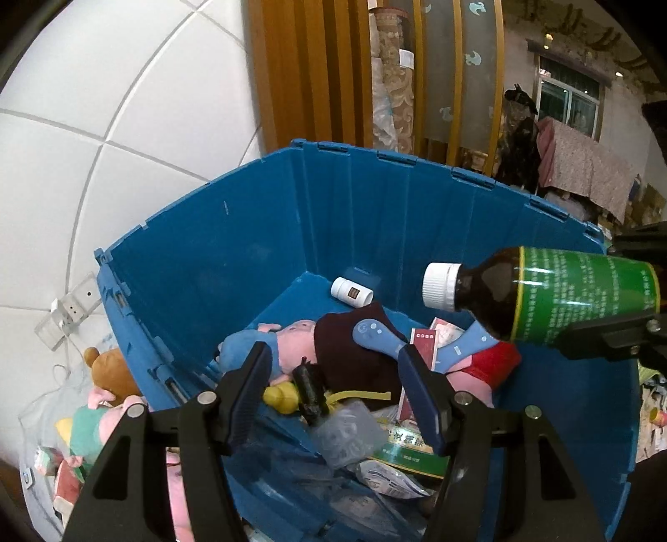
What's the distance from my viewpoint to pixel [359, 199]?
16.7 in
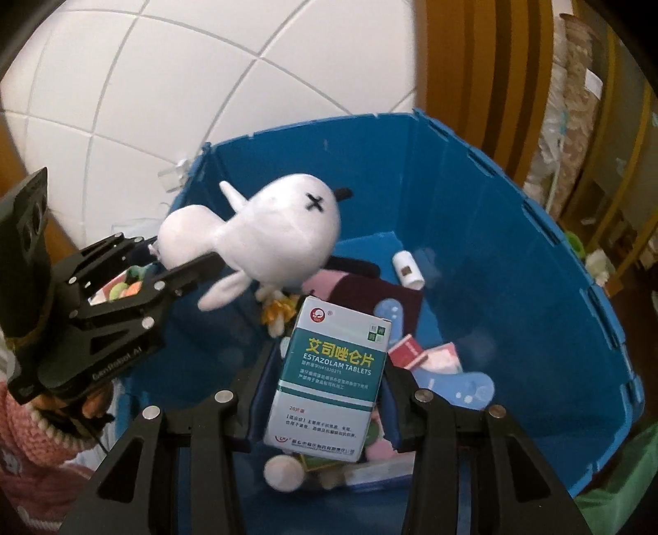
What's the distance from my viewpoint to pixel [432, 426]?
2.4 in
